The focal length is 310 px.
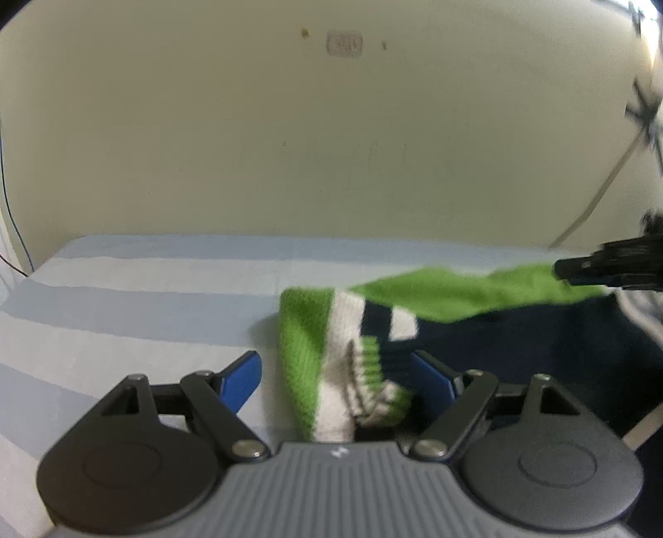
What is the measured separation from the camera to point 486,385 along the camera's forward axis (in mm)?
90

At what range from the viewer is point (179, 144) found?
31.1 centimetres

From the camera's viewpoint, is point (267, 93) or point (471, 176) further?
point (471, 176)

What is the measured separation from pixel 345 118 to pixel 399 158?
81mm

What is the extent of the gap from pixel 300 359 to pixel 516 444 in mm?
152

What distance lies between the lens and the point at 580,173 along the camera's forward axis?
1.136ft

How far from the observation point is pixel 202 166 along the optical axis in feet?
1.090

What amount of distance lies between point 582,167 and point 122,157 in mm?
669

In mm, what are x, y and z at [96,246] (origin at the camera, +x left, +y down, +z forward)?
(344, -52, 332)

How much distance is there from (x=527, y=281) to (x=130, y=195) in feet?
1.685

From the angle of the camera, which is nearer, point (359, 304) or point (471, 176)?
point (359, 304)

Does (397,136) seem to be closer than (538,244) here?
Yes

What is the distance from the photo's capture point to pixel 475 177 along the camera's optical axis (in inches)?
14.06

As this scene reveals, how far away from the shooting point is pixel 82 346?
0.197m

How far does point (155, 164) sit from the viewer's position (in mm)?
321

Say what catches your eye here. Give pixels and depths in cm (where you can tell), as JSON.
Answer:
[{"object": "knitted sweater", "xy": [518, 347], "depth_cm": 20.2}, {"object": "striped cuff", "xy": [370, 364], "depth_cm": 18.1}, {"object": "striped bed sheet", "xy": [144, 297], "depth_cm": 26.2}, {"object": "cream wall", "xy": [289, 144], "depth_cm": 32.7}, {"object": "grey cable", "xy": [596, 198]}]

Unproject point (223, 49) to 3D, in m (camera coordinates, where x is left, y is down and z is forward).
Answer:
(0.129, -0.262, 0.251)

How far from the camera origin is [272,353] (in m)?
0.221
